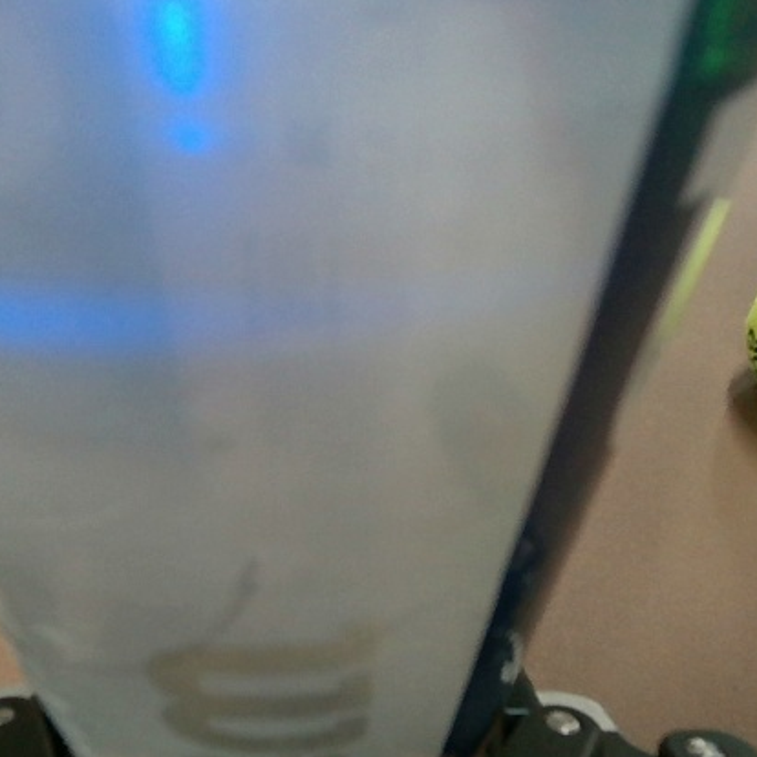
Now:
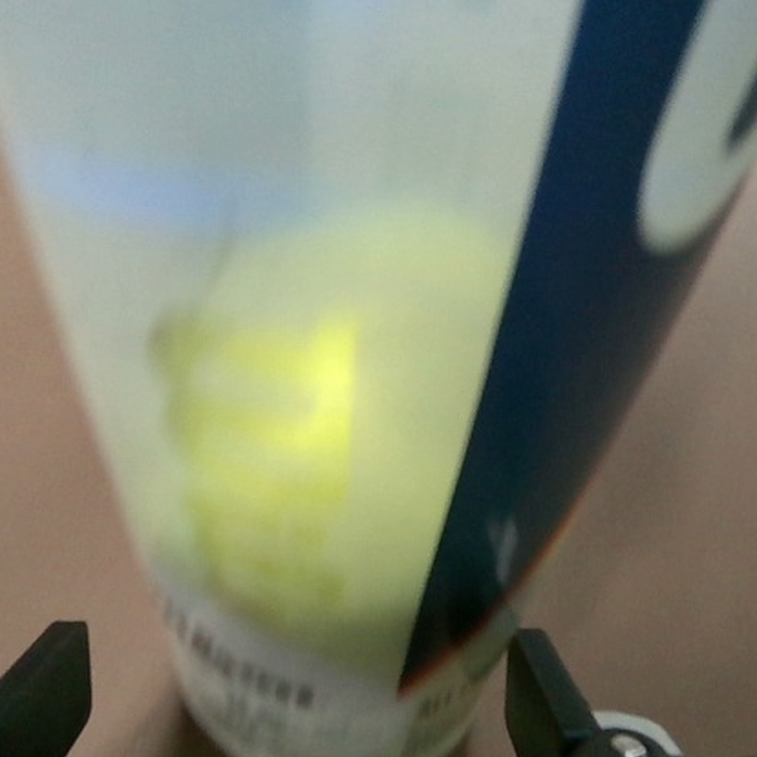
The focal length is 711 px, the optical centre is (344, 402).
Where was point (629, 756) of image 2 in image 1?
on the gripper
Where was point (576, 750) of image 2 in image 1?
on the gripper
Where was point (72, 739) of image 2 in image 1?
on the gripper
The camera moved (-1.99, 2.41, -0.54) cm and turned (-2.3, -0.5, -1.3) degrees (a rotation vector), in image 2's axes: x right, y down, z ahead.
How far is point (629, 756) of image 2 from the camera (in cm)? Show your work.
Same point in image 1: it moves with the camera, so can't triangulate
Estimated depth ≈ 10.2 cm
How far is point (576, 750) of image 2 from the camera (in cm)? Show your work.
Same point in image 1: it moves with the camera, so can't triangulate
Estimated depth ≈ 11.0 cm
